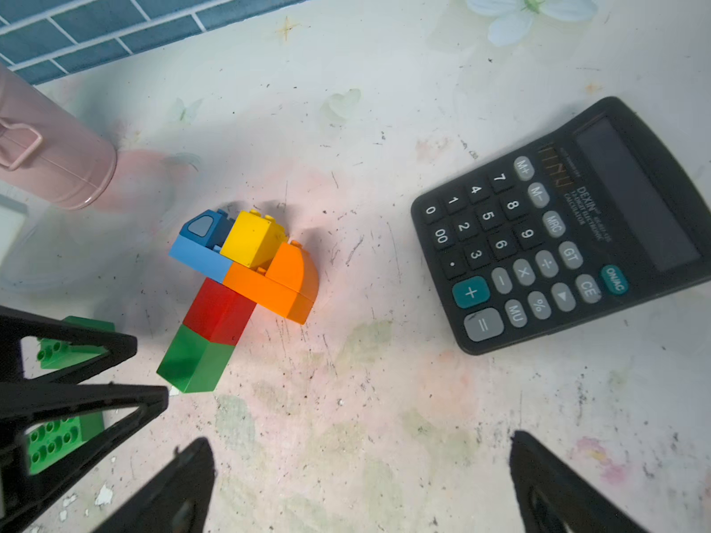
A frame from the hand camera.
Range to the black calculator at (570, 225)? Report lengths in m.
0.199
I want the one farther from the camera, the point at (457, 133) or the point at (680, 289).
point at (457, 133)
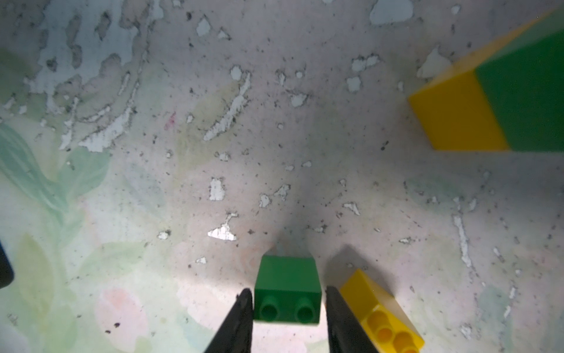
Range to the point at (276, 188)? Report lengths in m.
0.113
